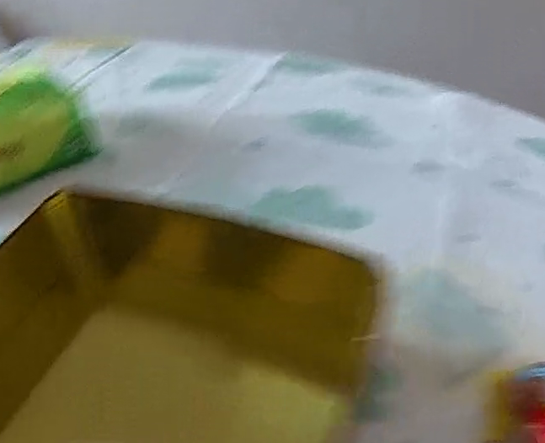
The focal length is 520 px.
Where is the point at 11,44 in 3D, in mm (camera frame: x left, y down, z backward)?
(766, -615, -1439)

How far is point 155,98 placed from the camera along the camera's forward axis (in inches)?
17.98

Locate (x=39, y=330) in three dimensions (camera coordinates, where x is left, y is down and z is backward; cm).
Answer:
(12.0, 5.3, -24.3)

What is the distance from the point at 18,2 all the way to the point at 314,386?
1543 millimetres

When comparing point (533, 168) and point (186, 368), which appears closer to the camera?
point (186, 368)

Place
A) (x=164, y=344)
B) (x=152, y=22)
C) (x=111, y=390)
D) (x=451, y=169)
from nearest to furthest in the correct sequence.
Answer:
1. (x=111, y=390)
2. (x=164, y=344)
3. (x=451, y=169)
4. (x=152, y=22)

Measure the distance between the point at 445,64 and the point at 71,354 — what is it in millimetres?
1068

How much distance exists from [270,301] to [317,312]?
0.98 inches

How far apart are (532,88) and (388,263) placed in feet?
3.142

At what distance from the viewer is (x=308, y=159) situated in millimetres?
373

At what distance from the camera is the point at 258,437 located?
0.666ft

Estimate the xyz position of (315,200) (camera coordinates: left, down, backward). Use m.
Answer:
(-0.028, -0.014, -0.333)

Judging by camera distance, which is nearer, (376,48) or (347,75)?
(347,75)

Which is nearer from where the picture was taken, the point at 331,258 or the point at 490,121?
the point at 331,258

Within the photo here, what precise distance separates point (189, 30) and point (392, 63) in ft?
1.629

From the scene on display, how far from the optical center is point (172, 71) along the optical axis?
0.507 metres

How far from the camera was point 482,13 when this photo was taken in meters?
0.980

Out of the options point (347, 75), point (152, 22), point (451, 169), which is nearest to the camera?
point (451, 169)

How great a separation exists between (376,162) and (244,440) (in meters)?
0.237

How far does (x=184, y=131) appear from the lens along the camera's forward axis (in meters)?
0.403

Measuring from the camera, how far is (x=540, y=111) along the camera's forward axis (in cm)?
104.0

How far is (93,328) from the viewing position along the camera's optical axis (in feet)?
0.804

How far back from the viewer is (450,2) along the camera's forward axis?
99.8 cm
